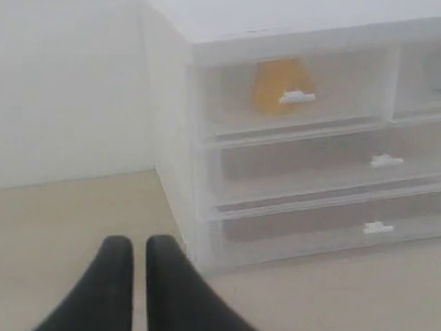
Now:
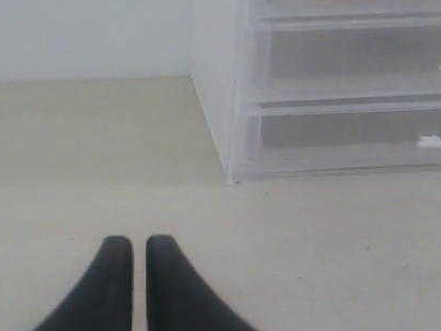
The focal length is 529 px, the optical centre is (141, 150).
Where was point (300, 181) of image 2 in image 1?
[263, 273]
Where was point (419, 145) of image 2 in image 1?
[365, 231]
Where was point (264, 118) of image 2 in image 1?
[224, 221]
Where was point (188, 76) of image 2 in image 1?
[154, 169]
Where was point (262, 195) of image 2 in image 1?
[230, 292]
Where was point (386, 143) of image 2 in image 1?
[336, 232]
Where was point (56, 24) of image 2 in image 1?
[27, 134]
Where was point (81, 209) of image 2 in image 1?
hidden
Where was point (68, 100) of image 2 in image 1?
[43, 205]
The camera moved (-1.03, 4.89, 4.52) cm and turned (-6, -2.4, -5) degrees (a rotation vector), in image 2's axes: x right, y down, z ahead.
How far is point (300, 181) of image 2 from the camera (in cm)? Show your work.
Same point in image 1: (263, 273)
Lens distortion: small
Without the rotation = (263, 273) rotated by (6, 2.4, 5) degrees = (275, 228)
Disparity in y = 228 - 181 = 47 px
Pixels from centre = 228 - 150 = 78 px
Depth = (focal length × move down - pixels from centre × move ahead) / disparity = (529 × 4.89 - 78 × 4.52) / 47 = (2586.81 - 352.56) / 47 = 2234.25 / 47 = 47.5 cm
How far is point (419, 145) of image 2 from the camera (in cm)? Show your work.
Same point in image 1: (365, 231)
Lens distortion: small
Without the rotation = (365, 231) rotated by (6, 2.4, 5) degrees = (383, 196)
Disparity in y = 196 - 145 = 51 px
Pixels from centre = 196 - 150 = 46 px
Depth = (focal length × move down - pixels from centre × move ahead) / disparity = (529 × 4.89 - 46 × 4.52) / 51 = (2586.81 - 207.92) / 51 = 2378.89 / 51 = 46.6 cm
